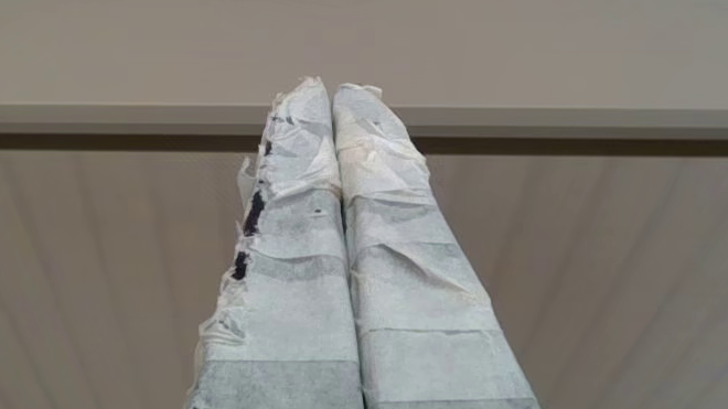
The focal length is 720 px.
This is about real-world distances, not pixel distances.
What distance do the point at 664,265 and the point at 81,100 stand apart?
15.94 inches

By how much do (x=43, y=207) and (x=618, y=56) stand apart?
0.378 m

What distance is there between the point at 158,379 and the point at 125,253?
18.0 centimetres

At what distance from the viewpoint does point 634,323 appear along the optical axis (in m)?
0.582

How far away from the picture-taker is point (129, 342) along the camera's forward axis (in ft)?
1.892

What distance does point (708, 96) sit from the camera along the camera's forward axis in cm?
43.8

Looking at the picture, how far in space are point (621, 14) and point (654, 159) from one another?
10.6 cm

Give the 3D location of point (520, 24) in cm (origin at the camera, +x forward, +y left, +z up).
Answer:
(47.3, -10.0, 11.7)

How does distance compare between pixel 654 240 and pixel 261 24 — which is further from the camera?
pixel 654 240

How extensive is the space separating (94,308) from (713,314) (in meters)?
0.471

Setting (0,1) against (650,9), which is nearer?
(0,1)

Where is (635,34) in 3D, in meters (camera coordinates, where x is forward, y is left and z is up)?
(0.473, -0.172, 0.109)

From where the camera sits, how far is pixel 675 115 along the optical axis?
43.1 centimetres

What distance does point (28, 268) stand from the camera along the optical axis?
499 millimetres

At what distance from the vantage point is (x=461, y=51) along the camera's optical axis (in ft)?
1.474

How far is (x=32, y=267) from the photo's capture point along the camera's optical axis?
49.9cm

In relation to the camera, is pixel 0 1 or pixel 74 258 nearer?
pixel 0 1

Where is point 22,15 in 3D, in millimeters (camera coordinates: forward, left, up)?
(443, 226, 125)

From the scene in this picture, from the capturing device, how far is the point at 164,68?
419mm

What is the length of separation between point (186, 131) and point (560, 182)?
23.1 centimetres

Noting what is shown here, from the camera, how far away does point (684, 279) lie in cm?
54.3
